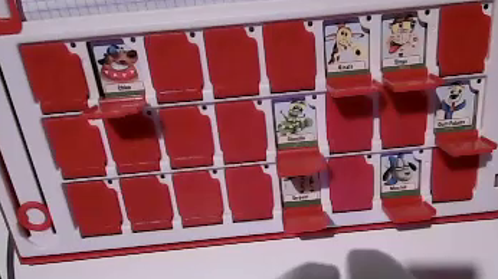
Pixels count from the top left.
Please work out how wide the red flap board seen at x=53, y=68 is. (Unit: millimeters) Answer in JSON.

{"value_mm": 30}

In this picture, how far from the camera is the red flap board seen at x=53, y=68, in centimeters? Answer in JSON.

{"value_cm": 26.6}

